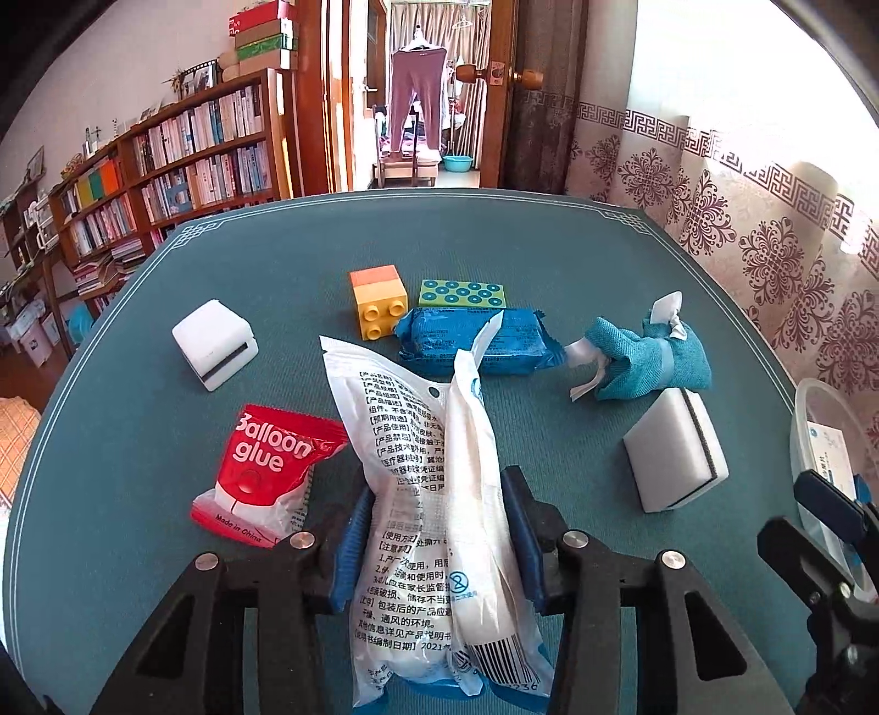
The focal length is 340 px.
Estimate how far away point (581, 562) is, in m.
0.07
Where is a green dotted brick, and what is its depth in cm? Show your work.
Position in the image: (462, 295)
Edges: (419, 293), (504, 294)
Apparent span = √((504 - 419)² + (294 - 293)²) = 85 px
Real span ≈ 6.1 cm
Distance from the camera = focal length × real span / apparent span = 340 × 6.1 / 85 = 24.4 cm
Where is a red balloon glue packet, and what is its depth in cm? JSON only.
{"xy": [264, 473], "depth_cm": 13.2}
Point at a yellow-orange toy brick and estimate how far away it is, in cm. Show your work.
Position in the image: (379, 308)
Edges: (356, 307), (408, 297)
Apparent span = √((408 - 356)² + (307 - 297)²) = 53 px
Real span ≈ 3.2 cm
Distance from the camera = focal length × real span / apparent span = 340 × 3.2 / 53 = 20.5 cm
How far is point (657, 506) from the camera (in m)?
0.14
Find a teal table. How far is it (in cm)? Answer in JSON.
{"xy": [220, 275], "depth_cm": 27.8}
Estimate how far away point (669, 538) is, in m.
0.14
